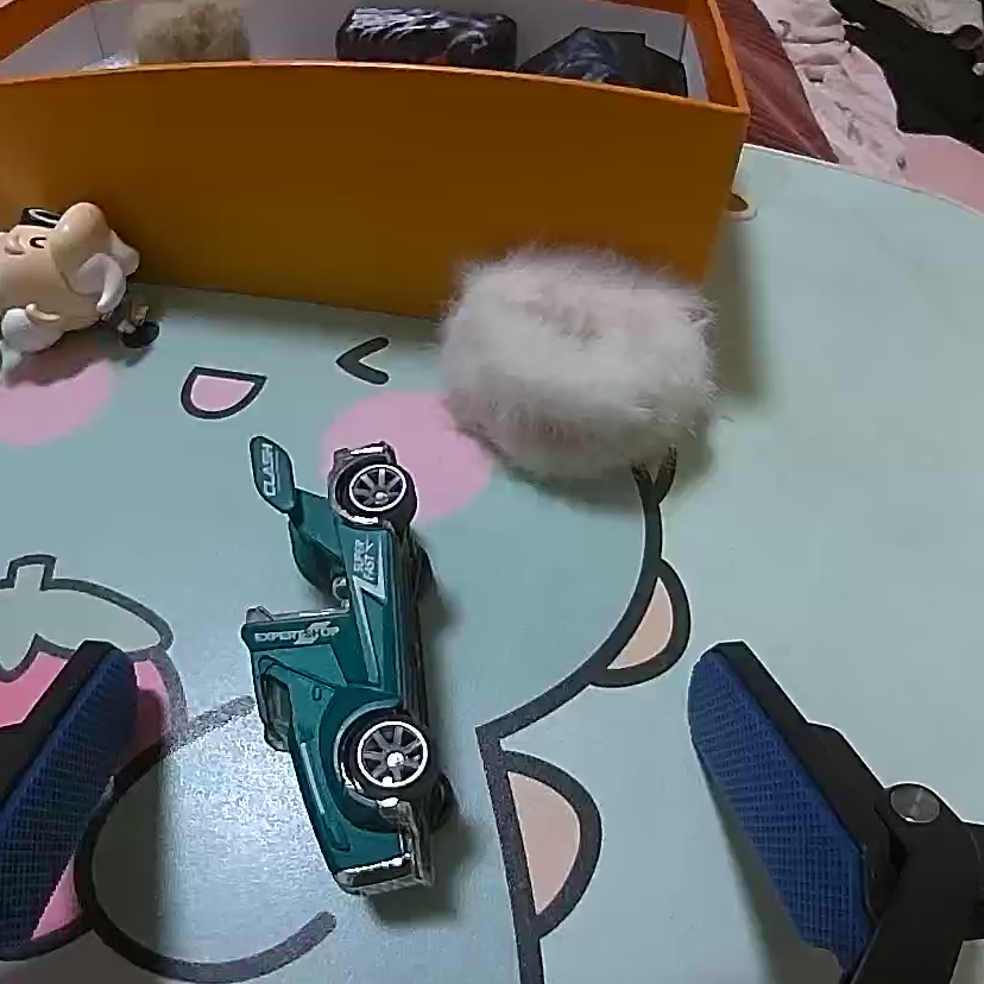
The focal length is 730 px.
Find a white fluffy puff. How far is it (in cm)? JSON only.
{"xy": [578, 373], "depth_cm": 12.8}
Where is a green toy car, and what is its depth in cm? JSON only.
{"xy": [370, 664], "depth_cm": 9.2}
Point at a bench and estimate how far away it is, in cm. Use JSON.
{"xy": [887, 486], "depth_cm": 13.8}
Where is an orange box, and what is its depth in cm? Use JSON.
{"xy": [316, 177], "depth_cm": 14.8}
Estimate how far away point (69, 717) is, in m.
0.087
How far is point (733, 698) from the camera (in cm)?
9.2
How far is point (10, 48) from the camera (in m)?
0.208
